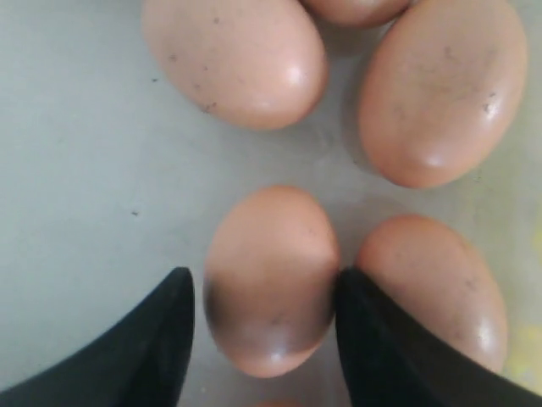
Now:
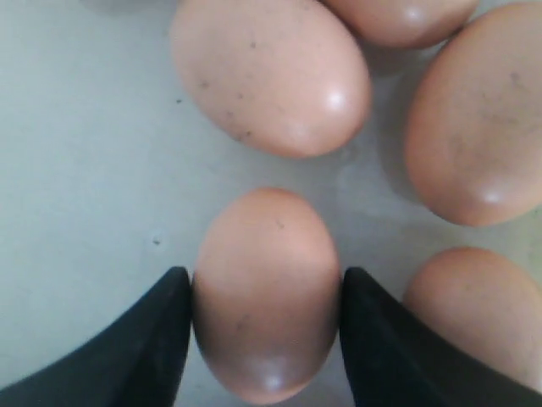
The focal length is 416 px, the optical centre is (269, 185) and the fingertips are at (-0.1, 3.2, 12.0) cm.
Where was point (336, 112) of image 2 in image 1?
[295, 84]
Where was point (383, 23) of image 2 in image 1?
[335, 1]
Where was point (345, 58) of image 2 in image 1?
[301, 35]
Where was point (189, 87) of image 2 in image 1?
[160, 62]
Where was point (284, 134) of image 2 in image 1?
[248, 105]
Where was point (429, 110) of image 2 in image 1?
[378, 83]
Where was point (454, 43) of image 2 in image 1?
[400, 22]
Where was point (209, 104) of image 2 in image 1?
[179, 78]
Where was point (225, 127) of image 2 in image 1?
[194, 100]
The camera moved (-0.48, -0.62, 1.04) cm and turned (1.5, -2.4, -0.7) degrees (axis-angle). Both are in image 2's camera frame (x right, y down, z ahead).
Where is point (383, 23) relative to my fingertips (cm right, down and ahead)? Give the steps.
Same point in image 1: (335, 1)
Lens distortion: small
Without the rotation = (335, 1) rotated by (-1.5, 2.4, 0.7) degrees = (354, 13)
Disparity in x = 354 - 383 = -29 px
Pixels from centre = 354 - 269 = 85 px
Depth = (focal length * move right - pixels from centre * move ahead) / disparity = (416 * (-0.48) - 85 * 1.04) / (-29) = (-199.68 - 88.4) / (-29) = -288.08 / (-29) = 9.9 cm
Right of the camera = (x - centre x) * depth / focal length = (383 - 269) * 9.9 / 416 = 2.7 cm
Down from the camera = (y - centre y) * depth / focal length = (23 - 185) * 9.9 / 416 = -3.9 cm
Offset = (right, down, depth) - fingertips = (2.7, -3.9, 9.9) - (-0.1, 3.2, 12.0) = (2.8, -7.1, -2.1) cm
Is that point where the fingertips would close? no
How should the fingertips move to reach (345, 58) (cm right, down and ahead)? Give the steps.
Same point in image 1: (301, 35)
Lens distortion: small
Without the rotation = (301, 35) rotated by (-1.5, 2.4, 0.7) degrees = (320, 47)
Disparity in x = 320 - 345 = -25 px
Pixels from centre = 320 - 269 = 51 px
Depth = (focal length * move right - pixels from centre * move ahead) / disparity = (416 * (-0.48) - 51 * 1.04) / (-25) = (-199.68 - 53.04) / (-25) = -252.72 / (-25) = 10.1 cm
Right of the camera = (x - centre x) * depth / focal length = (345 - 269) * 10.1 / 416 = 1.8 cm
Down from the camera = (y - centre y) * depth / focal length = (58 - 185) * 10.1 / 416 = -3.1 cm
Offset = (right, down, depth) - fingertips = (1.8, -3.1, 10.1) - (-0.1, 3.2, 12.0) = (1.9, -6.3, -1.9) cm
Is that point where the fingertips would close? no
